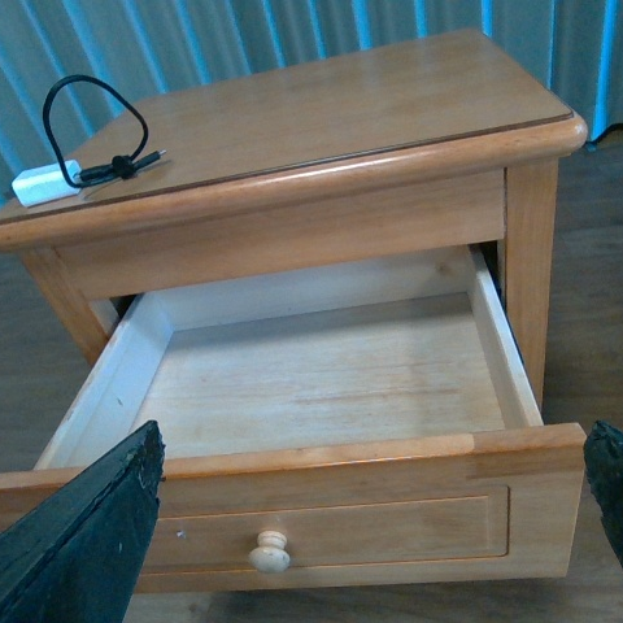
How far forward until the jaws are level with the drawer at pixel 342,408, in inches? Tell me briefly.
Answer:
Still 10.9 inches.
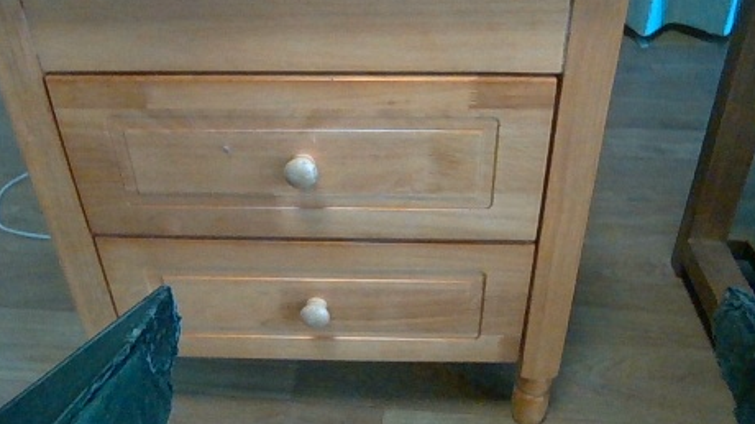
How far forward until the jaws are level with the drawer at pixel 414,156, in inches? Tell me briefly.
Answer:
Still 13.8 inches.
